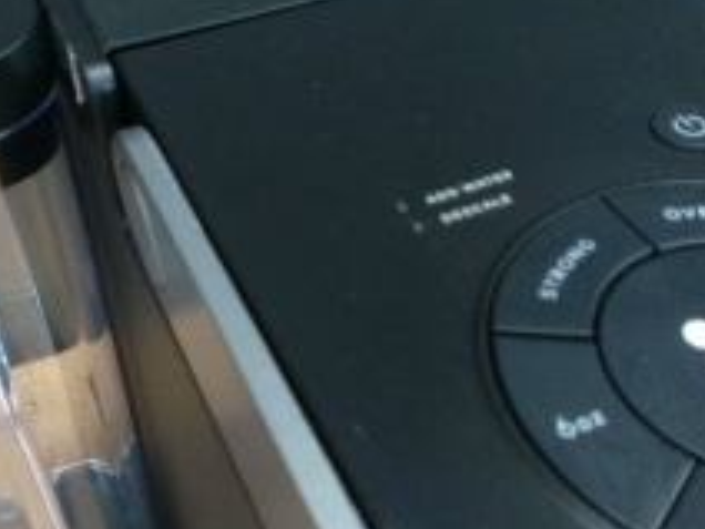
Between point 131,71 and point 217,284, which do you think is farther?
point 131,71

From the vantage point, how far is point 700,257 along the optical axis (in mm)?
141

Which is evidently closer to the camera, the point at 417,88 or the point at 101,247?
the point at 417,88

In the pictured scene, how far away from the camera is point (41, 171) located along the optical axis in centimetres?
20.5

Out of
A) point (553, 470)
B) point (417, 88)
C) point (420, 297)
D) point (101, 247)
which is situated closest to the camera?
point (553, 470)

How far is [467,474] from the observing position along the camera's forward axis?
11.7 centimetres

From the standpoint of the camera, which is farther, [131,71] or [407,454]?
[131,71]

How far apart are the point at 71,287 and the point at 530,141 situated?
0.393 feet

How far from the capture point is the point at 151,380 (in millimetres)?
227

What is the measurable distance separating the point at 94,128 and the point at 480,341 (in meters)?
0.092

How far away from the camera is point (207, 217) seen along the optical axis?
150 mm

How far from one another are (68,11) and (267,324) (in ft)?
0.302

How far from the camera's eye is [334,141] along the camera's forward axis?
0.163 meters

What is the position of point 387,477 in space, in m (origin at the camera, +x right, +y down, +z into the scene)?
(0.004, 0.024, 0.116)

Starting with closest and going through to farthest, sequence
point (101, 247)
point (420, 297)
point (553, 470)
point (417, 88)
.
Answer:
point (553, 470) → point (420, 297) → point (417, 88) → point (101, 247)

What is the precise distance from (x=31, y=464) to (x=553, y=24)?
0.129m

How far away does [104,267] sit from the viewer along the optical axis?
23.7 cm

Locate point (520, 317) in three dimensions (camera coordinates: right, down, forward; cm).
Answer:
(2.2, 0.7, 13.3)

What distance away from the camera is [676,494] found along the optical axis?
114 millimetres

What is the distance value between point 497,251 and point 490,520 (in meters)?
0.044

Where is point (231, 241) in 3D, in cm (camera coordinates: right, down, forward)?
(-1.8, -0.3, 14.6)

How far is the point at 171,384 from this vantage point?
0.202m

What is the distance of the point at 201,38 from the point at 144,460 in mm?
151
